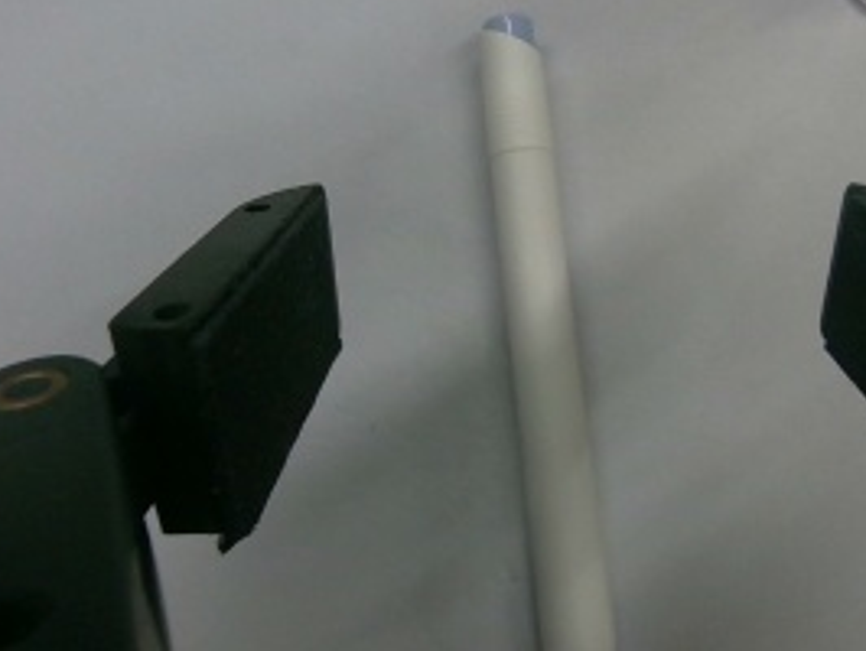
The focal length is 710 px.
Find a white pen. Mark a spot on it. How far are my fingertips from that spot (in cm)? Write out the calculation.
Where the fingertips would meet: pixel (597, 273), depth ≈ 11.2 cm
White pen: pixel (561, 502), depth ≈ 12.8 cm
Ahead = object depth − fingertip depth = 12.8 − 11.2 = 1.6 cm
Right of the fingertips ≈ -0.5 cm
Down from the fingertips ≈ 4.2 cm
Distance = √(ahead² + right² + down²) = √(1.6² + (-0.5)² + 4.2²) = 4.5 cm
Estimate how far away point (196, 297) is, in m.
0.072
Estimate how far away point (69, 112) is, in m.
0.145
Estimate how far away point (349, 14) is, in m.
0.152
